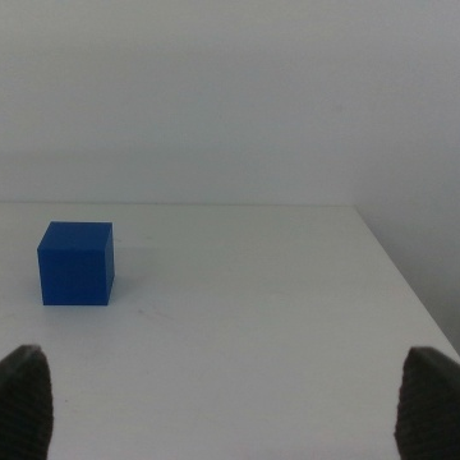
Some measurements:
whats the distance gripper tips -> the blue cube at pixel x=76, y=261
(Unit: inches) About 13.5 inches from the blue cube at pixel x=76, y=261.
